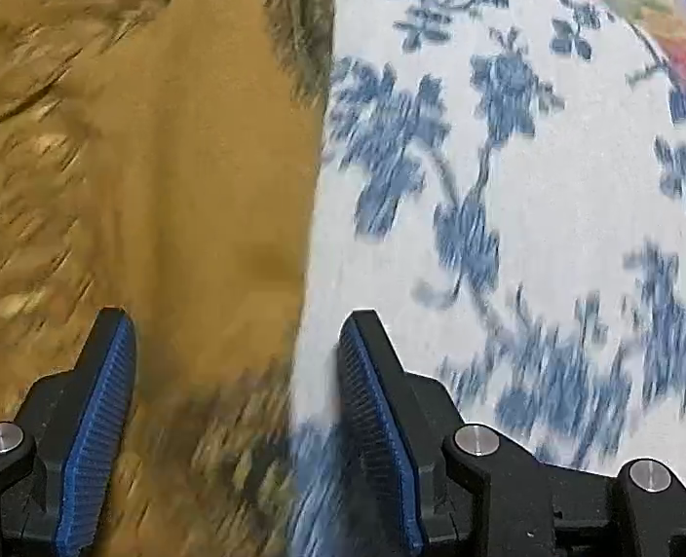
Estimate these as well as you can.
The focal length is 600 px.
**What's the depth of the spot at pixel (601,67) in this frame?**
18.0 centimetres

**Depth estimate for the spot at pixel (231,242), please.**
12.7 centimetres

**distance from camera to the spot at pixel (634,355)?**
13.9 centimetres

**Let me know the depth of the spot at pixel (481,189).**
15.5 centimetres

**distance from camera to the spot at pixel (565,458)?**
12.7 centimetres

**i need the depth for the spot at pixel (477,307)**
14.1 centimetres

